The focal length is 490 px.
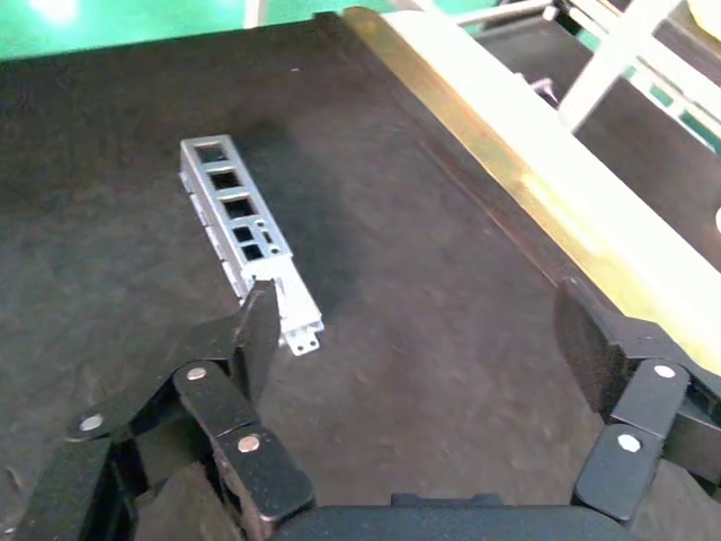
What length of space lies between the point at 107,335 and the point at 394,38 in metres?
0.33

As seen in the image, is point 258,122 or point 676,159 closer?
point 258,122

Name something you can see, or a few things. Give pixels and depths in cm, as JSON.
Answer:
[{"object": "black floor", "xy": [416, 204], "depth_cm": 32.9}]

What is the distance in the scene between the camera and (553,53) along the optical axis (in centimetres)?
148.5

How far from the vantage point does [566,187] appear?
0.39 metres

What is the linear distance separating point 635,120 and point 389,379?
1.42 metres

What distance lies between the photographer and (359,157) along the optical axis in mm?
338

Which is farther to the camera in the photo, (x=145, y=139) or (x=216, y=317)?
(x=145, y=139)

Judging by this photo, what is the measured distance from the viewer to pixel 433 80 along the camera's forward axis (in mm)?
405

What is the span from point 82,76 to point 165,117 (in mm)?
54

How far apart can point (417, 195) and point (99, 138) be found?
194mm

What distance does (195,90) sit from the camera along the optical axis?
0.33 meters

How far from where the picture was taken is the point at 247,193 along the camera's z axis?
26.5 centimetres

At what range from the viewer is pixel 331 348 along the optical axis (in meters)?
0.25

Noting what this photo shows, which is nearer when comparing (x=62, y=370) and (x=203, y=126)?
(x=62, y=370)

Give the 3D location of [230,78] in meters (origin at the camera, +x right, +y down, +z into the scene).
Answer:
(-0.089, -0.132, 0.342)

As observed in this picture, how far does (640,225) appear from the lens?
0.45 m

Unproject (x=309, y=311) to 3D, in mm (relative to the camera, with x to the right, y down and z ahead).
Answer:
(-24, 20, 240)
